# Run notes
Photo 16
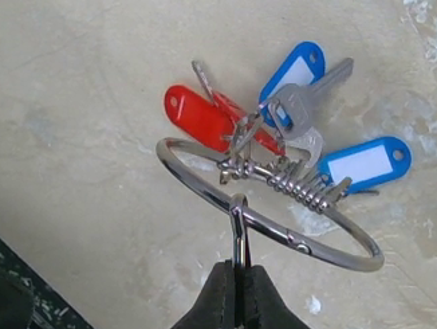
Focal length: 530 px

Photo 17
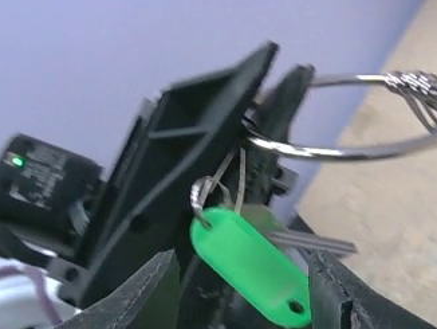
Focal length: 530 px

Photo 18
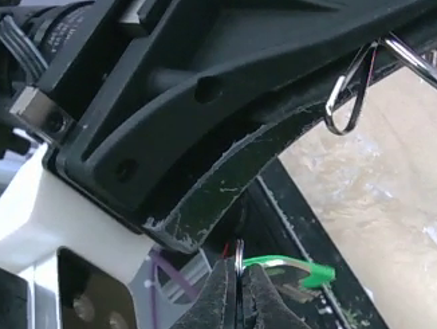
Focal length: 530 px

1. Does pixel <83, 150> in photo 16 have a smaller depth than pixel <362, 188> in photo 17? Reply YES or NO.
YES
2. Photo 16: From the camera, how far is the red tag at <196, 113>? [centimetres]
28 cm
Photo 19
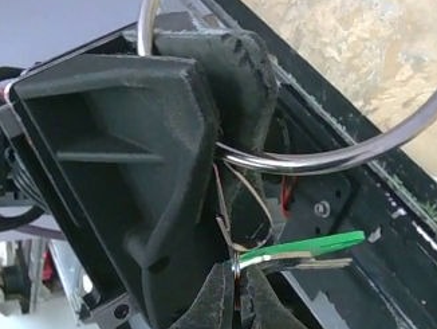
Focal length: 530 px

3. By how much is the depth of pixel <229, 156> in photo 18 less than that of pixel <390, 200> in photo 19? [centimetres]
21 cm
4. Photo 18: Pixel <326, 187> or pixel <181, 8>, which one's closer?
Pixel <181, 8>
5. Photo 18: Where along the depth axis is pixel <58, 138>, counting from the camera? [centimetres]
15 cm
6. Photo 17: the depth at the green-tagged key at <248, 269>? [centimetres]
16 cm
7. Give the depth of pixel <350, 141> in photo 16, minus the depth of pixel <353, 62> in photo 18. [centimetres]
12 cm
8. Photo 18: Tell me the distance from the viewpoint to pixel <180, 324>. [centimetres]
9 cm
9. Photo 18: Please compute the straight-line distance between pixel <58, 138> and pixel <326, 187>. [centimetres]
34 cm
